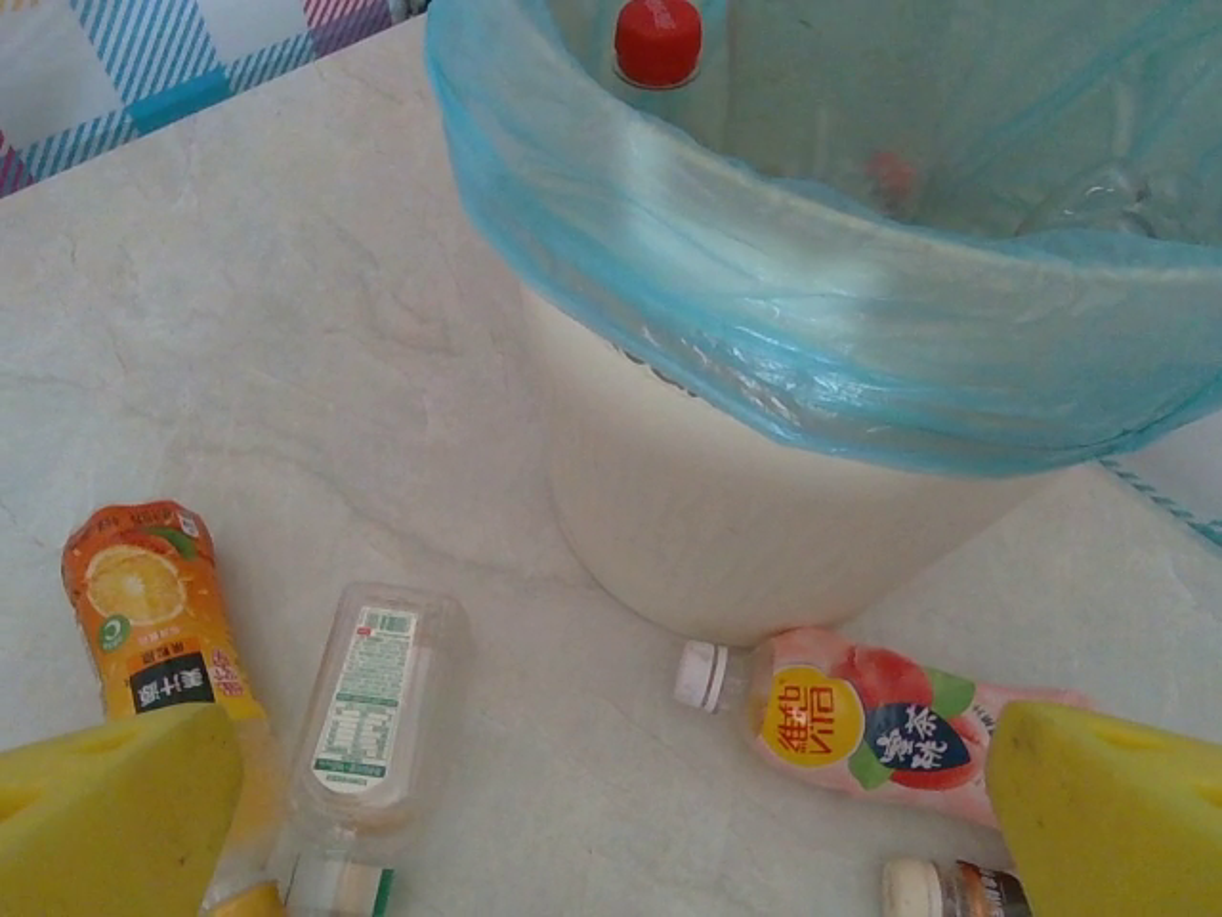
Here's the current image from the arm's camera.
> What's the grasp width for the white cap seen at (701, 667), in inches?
0.8 inches
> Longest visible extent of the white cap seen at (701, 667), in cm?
2.9 centimetres
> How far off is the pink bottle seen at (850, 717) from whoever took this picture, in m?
0.320 metres
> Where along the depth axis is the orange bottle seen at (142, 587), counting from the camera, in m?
0.335 metres
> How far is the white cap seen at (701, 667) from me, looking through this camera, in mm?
345 millimetres
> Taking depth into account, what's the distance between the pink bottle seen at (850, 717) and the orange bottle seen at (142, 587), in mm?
318 millimetres
